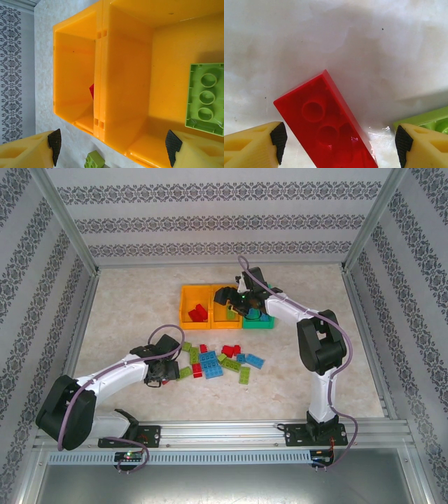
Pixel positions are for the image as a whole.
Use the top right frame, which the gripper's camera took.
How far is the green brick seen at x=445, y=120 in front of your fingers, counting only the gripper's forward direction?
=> It's 0.8 cm.
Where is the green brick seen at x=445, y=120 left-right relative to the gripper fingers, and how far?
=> Estimate: 6.6 cm to the right.
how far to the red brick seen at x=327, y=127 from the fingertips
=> Around 0.9 cm, I'd say.
